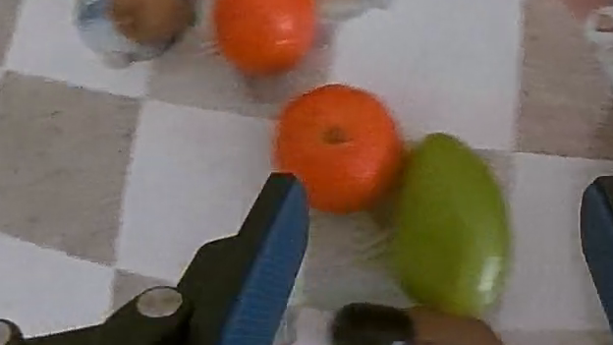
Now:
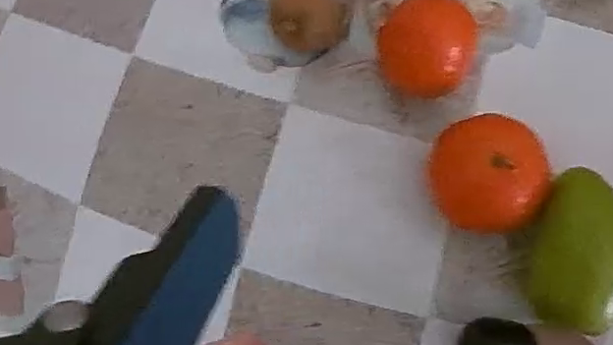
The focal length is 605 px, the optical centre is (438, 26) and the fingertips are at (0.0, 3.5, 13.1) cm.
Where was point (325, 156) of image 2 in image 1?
[182, 148]
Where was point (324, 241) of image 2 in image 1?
[189, 235]
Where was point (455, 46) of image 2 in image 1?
[286, 18]
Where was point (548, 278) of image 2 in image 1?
[406, 257]
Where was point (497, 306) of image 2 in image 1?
[367, 290]
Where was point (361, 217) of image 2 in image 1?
[221, 207]
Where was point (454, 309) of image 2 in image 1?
[324, 296]
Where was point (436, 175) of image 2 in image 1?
[282, 155]
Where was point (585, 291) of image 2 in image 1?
[448, 268]
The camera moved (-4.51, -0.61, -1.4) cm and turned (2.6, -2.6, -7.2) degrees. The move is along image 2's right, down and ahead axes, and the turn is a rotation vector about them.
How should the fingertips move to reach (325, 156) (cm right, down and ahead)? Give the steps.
Match in image 1: (182, 148)
Lens distortion: too large to triangulate
Estimated depth ~ 20.9 cm
Right of the camera = (x - centre x) * depth / focal length = (325 - 438) * 20.9 / 605 = -3.9 cm
Down from the camera = (y - centre y) * depth / focal length = (156 - 26) * 20.9 / 605 = 4.5 cm
From the fingertips = (right, down, depth) - fingertips = (-3.9, 4.5, 20.9) - (0.0, 3.5, 13.1) = (-3.9, 1.0, 7.8) cm
If I closed now, would that point be between the fingertips? no
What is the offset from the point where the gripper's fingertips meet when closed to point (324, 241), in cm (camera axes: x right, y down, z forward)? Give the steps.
Match in image 1: (189, 235)
Lens distortion: too large to triangulate
Estimated depth ~ 19.8 cm
Right of the camera ~ -3.9 cm
Down from the camera ~ 7.4 cm
From the fingertips = (right, down, depth) - fingertips = (-3.9, 7.4, 19.8) - (0.0, 3.5, 13.1) = (-3.9, 3.9, 6.7) cm
If I closed now, would that point be between the fingertips? no
